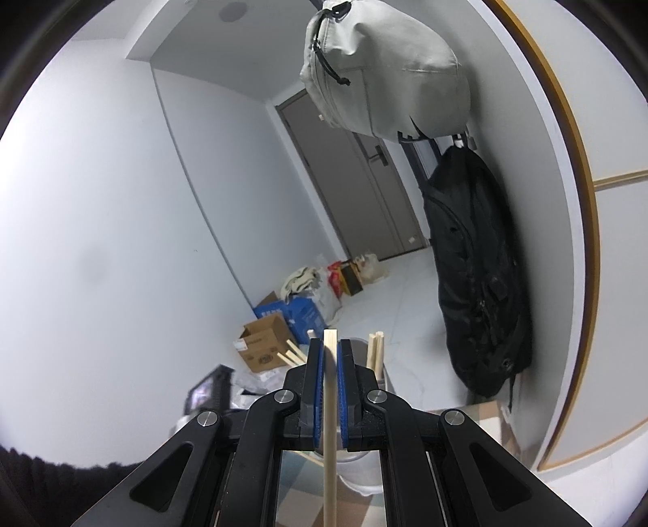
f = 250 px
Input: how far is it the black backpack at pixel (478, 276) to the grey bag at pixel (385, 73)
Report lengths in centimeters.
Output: 29.5
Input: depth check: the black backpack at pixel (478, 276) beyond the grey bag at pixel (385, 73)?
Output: yes
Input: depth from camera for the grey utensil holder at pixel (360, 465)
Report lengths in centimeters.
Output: 19.4
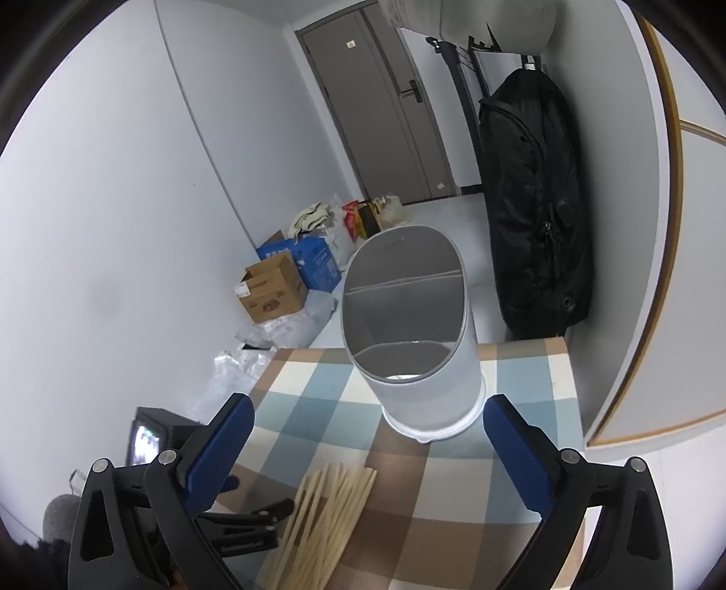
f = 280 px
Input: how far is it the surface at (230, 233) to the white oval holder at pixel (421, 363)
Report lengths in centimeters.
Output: 127.6
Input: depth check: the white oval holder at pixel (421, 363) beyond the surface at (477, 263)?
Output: no
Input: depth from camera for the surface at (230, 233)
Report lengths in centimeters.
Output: 118.2
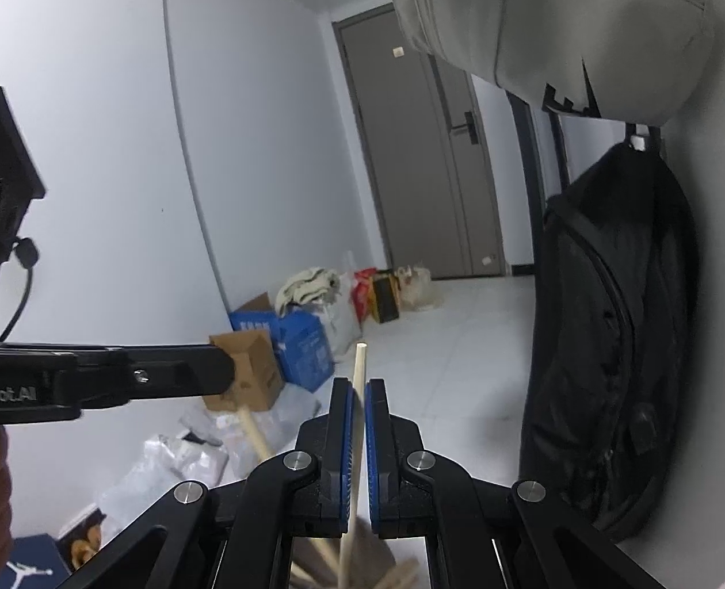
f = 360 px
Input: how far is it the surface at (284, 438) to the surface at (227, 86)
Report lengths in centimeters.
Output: 148.0
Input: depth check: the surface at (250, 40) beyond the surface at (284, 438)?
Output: yes
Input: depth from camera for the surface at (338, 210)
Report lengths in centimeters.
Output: 214.4
